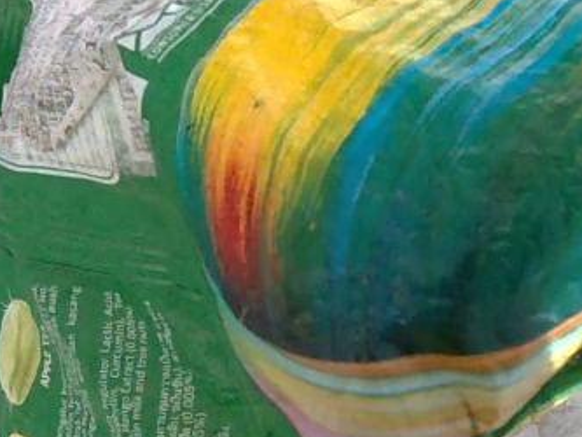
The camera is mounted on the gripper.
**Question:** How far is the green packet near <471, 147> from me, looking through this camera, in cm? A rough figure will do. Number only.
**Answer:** 6

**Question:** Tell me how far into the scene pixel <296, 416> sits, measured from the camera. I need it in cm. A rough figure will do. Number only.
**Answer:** 6

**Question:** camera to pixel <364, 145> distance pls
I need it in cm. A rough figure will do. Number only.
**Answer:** 6

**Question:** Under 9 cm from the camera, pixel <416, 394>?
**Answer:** yes

